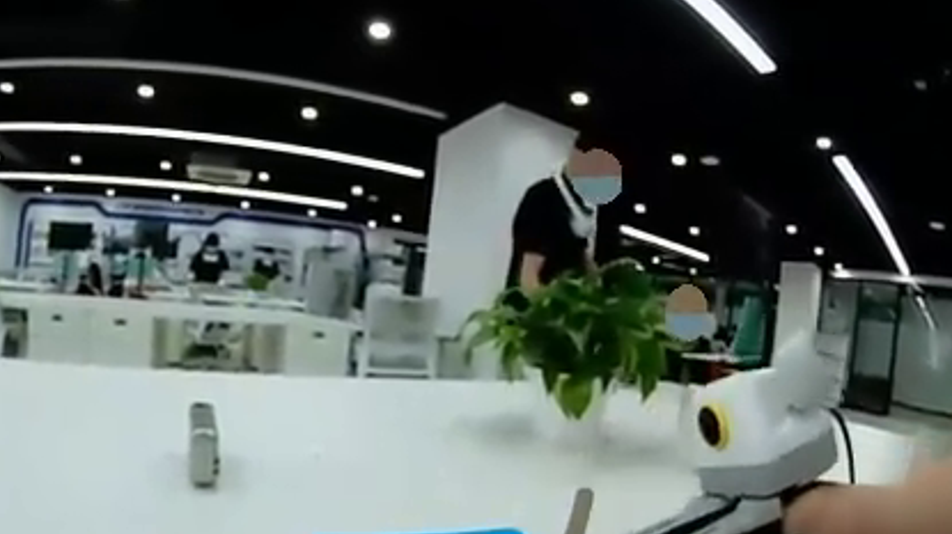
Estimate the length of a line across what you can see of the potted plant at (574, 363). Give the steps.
Physical size ≈ 22.1 cm
Endpoints: (553, 283), (588, 412)
Size in the image = sqrt((588 - 553)^2 + (412 - 283)^2) = 134 px
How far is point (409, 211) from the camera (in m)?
5.060
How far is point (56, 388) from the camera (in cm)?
72.3
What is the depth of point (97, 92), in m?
3.496
